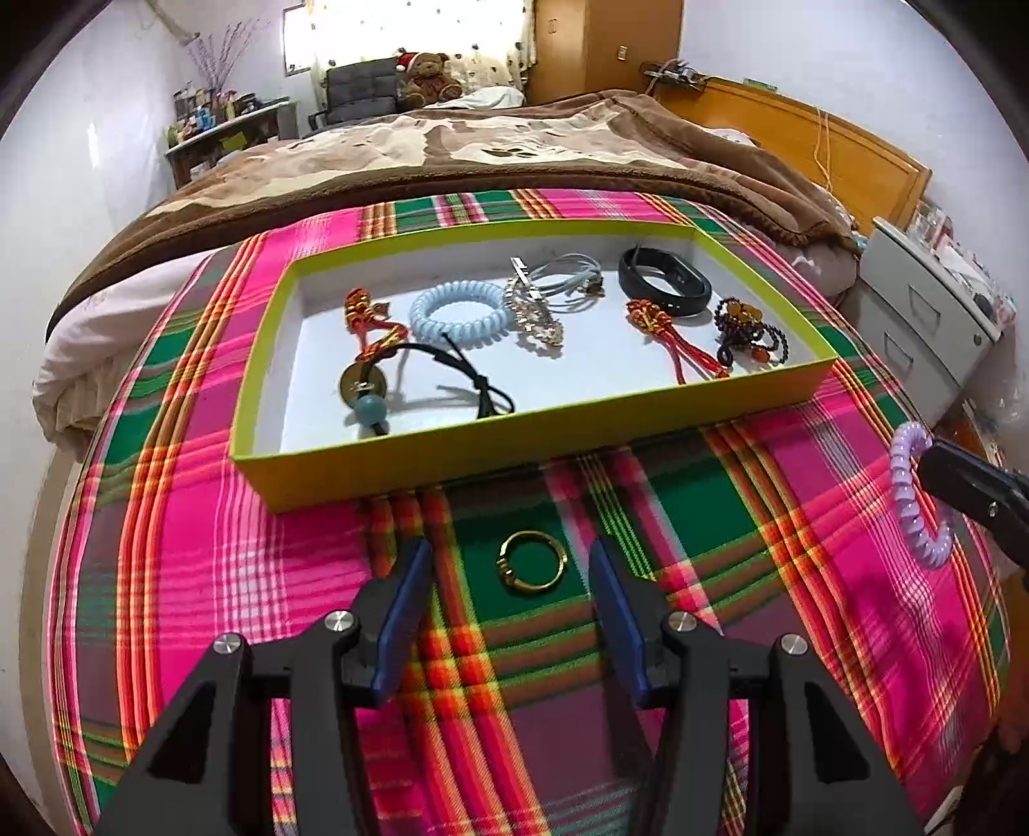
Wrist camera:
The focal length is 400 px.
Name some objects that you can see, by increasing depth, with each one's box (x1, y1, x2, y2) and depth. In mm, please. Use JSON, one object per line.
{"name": "yellow-green box", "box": [230, 220, 837, 512], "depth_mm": 115}
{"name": "gold ring", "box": [496, 530, 568, 595], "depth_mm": 120}
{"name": "black fitness band", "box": [358, 333, 515, 436], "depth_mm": 156}
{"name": "dark beaded bracelet", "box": [714, 297, 788, 368], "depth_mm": 182}
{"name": "light blue spiral hair tie", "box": [409, 280, 513, 347], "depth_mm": 183}
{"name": "silver hair clip", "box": [504, 257, 564, 347], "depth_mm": 186}
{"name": "red string bracelet", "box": [344, 287, 409, 361], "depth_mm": 191}
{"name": "red string bracelet", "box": [626, 299, 729, 384], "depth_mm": 194}
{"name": "black fitness band", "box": [619, 245, 712, 318], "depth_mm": 216}

